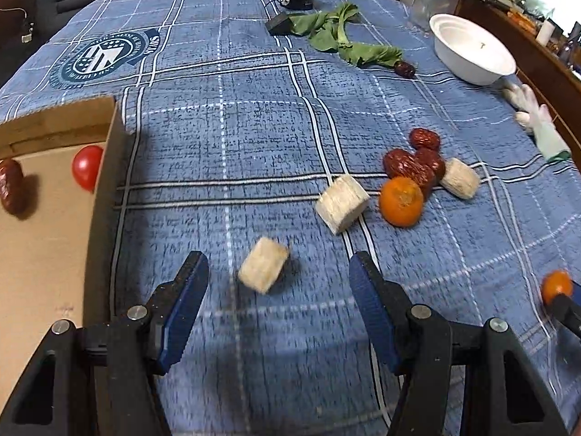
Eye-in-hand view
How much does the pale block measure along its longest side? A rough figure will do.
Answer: Around 3 centimetres.
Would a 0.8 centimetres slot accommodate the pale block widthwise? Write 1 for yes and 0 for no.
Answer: 0
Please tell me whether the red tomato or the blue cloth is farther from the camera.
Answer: The blue cloth.
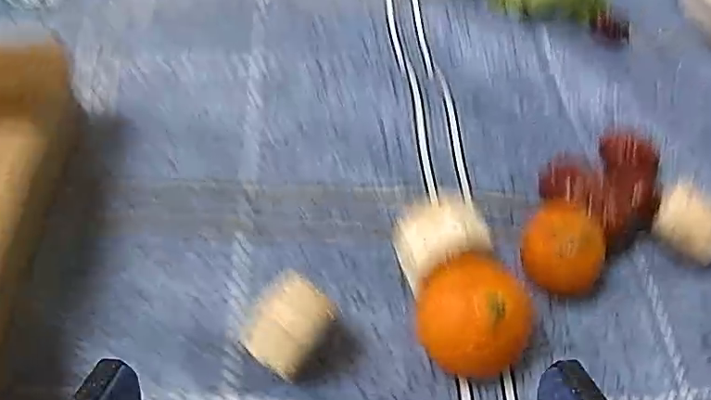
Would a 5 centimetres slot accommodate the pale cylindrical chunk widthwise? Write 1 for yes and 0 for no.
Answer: 1
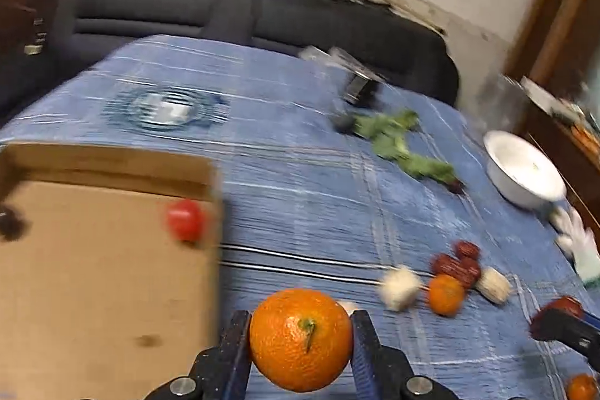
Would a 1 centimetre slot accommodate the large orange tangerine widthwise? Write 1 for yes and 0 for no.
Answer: 0
